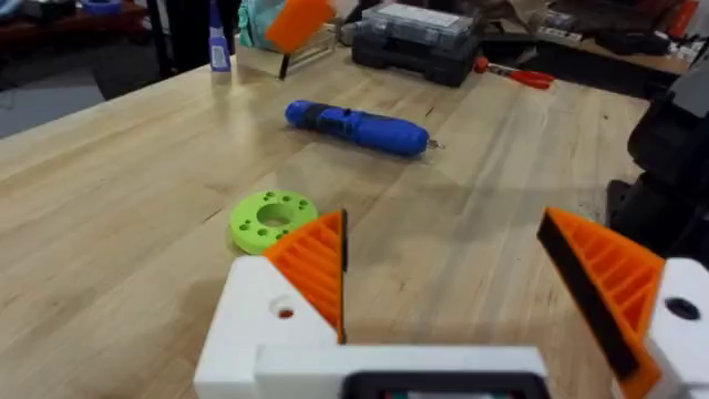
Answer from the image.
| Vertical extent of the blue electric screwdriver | 4.3 centimetres. |
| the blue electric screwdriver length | 22.8 centimetres. |
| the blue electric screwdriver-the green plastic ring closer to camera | The green plastic ring. |
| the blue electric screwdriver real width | 4.1 centimetres. |
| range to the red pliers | 82.8 centimetres. |
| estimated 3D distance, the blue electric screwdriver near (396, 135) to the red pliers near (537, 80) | 46.5 centimetres. |
